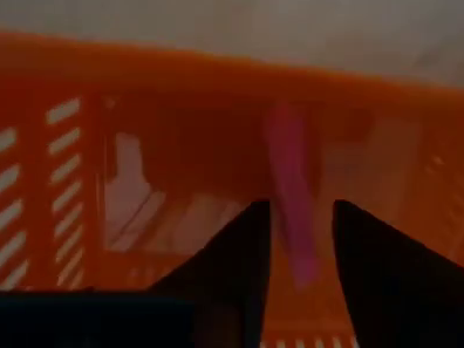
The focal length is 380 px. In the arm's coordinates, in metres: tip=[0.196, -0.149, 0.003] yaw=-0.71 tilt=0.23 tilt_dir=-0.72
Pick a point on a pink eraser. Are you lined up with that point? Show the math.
Pink eraser: pixel (288, 192)
Spot straight below the gripper: (294, 200)
Gap right in the image ~ -0.001 m
Gap up in the image ~ 0.003 m
Image right, in the arm's axes = (cos(yaw), sin(yaw)) = (cos(-0.71), sin(-0.71)) = (0.758, -0.652)
Image up, in the arm's axes = (-sin(yaw), cos(yaw)) = (0.652, 0.758)
Move = gap right * image right + gap up * image up = -0.001 * (0.758, -0.652) + 0.003 * (0.652, 0.758) = (0.001, 0.003) m
Target = tip + move = (0.196, -0.149) + (0.001, 0.003) = (0.197, -0.146) m
Distance to move = sqrt(0.001**2 + 0.003**2) = 0.003 m
Lined up (within 0.02 m)? 0.003 < 0.02, so yes
